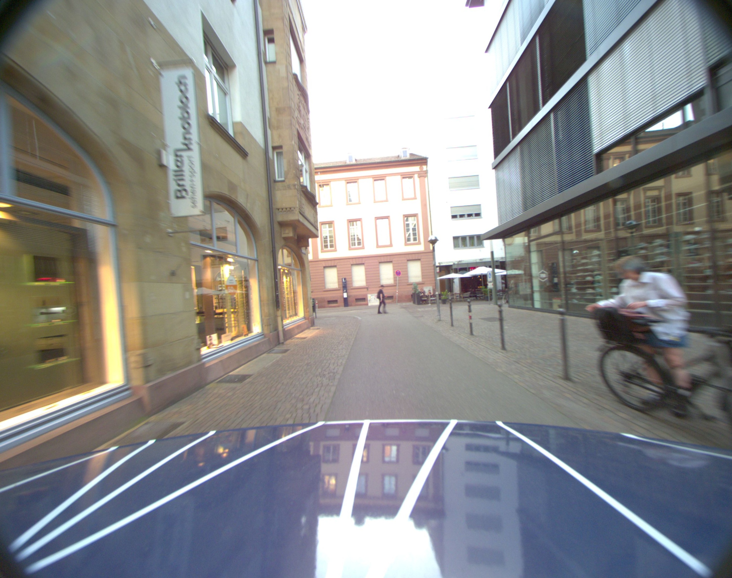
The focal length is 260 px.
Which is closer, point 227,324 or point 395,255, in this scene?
point 227,324

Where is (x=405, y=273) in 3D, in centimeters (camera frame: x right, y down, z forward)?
(371, -176, 2480)

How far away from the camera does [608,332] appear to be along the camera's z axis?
2840 millimetres

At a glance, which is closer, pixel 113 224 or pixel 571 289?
pixel 113 224

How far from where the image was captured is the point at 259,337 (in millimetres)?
7028

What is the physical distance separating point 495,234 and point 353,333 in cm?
872

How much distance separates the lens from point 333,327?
11.9m

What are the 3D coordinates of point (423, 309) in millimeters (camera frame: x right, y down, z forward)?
(3857, 1221, 17803)

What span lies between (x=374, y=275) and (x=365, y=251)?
2.56 metres

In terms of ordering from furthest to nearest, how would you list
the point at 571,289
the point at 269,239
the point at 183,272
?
the point at 571,289, the point at 269,239, the point at 183,272

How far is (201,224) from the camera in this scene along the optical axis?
575 centimetres

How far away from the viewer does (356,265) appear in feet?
82.6

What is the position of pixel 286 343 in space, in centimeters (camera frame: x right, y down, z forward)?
(-262, 166, 829)

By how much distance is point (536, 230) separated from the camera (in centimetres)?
1135

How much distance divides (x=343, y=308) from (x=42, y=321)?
1810 centimetres

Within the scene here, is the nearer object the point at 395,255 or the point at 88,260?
the point at 88,260

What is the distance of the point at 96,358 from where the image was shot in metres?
3.27

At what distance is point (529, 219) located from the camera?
1010 cm

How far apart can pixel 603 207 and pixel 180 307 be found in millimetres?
11135

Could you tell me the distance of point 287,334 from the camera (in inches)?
340

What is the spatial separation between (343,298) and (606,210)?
65.4 ft

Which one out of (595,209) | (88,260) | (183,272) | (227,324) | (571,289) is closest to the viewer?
(88,260)

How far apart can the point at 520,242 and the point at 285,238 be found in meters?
23.6
